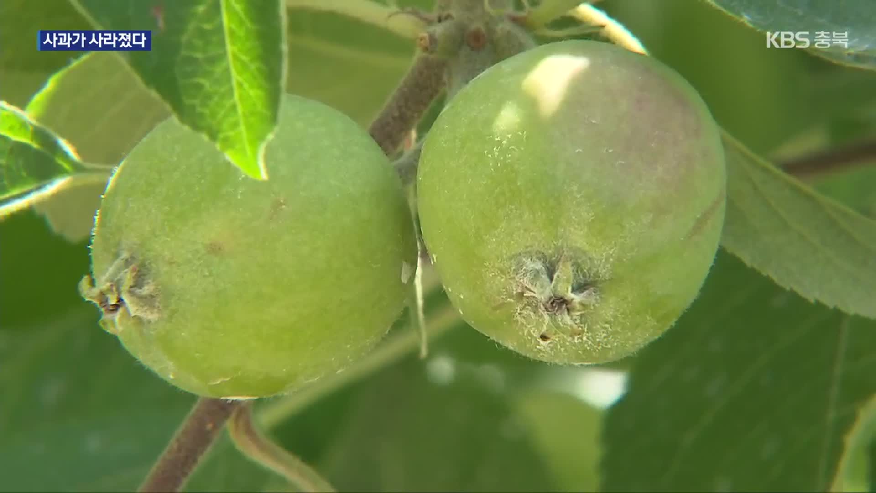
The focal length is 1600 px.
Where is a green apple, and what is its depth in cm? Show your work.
Location: (252, 255)
Endpoints: (83, 292), (409, 218)
Span in pixels = sqrt((409 - 83)^2 + (292 - 218)^2) = 334 px
Physical span: about 4.1 cm
Depth = focal length * physical span / span in pixels = 1600 * 4.1 / 334 = 19.6 cm
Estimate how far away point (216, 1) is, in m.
0.187
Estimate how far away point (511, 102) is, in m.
0.194
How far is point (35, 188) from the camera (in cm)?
22.3
